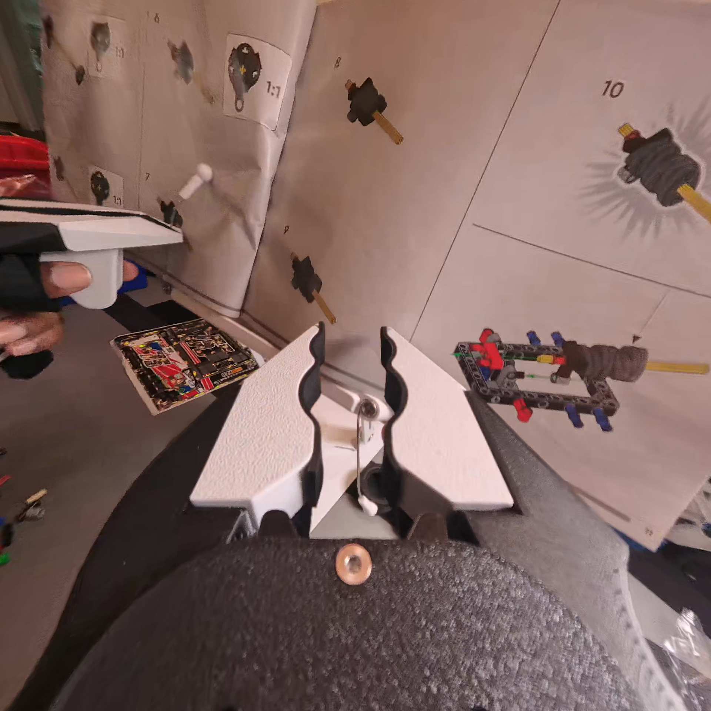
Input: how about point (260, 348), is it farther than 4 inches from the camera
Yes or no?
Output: Yes.
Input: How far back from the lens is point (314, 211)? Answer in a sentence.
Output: The camera is 6.8 inches from point (314, 211).
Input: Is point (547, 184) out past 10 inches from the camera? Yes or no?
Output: No.
